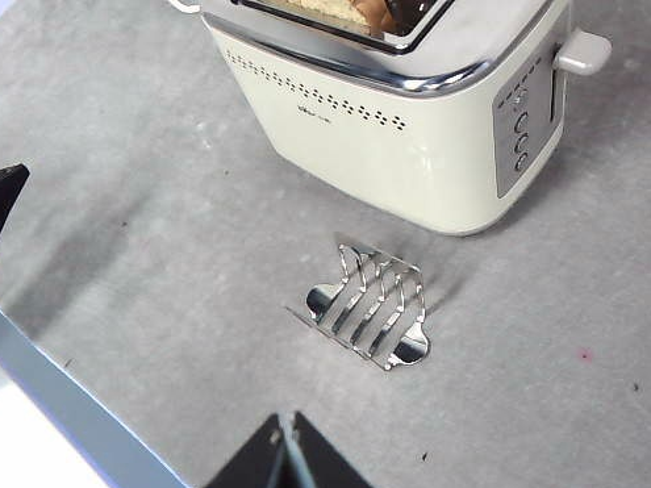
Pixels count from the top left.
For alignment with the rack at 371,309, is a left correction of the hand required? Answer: nope
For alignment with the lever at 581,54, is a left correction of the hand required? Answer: nope
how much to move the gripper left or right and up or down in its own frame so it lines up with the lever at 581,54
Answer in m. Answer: 0.179 right and 0.088 up
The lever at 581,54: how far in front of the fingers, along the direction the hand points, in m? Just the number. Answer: 0.289
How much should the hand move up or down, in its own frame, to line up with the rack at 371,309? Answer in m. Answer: 0.101 down
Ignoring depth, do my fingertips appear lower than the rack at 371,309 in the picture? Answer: yep
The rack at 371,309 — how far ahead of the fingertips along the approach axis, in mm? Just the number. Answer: 351
